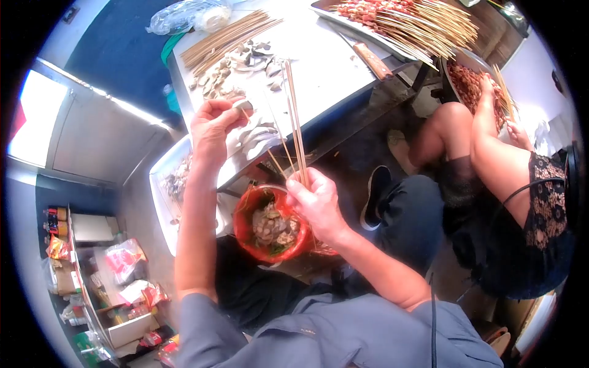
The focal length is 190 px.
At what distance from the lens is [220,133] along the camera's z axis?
27.0 cm

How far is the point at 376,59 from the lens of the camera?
0.285 meters

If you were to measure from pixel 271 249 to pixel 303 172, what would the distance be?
1.255 ft

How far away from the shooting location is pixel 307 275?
29.75 inches

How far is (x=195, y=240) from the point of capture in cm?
26.7

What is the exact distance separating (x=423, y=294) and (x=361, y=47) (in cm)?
50.3

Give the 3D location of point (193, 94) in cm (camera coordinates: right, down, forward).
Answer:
(-25.6, -24.2, 39.1)

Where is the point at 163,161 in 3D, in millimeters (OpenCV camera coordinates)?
(-509, -105, 603)

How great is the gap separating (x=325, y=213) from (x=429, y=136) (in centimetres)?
41.9

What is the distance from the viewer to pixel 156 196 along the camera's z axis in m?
0.575

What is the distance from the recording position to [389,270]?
25.7 cm

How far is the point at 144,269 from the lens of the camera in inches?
35.89

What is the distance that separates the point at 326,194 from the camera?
0.286 meters

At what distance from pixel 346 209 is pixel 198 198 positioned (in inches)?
24.52

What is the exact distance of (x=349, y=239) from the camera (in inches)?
10.52

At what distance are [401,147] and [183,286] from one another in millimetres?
875

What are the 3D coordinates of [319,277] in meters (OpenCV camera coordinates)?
(0.112, 0.379, 0.734)

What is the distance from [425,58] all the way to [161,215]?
2.913ft
